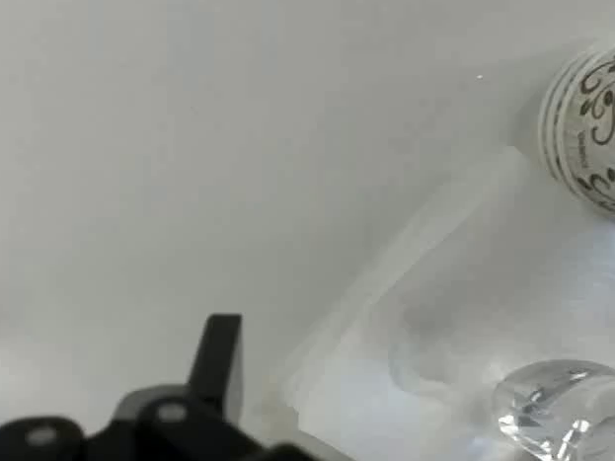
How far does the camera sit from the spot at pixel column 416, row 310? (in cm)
Looks like 37.4 centimetres.
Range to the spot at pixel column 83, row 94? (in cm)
32.6 centimetres from the camera.
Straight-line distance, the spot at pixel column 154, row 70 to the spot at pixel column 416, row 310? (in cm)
That's roughly 17.5 centimetres.
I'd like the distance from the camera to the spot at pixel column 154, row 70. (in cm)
About 33.0 centimetres.
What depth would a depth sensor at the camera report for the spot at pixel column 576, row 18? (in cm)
I'd estimate 36.6 centimetres.
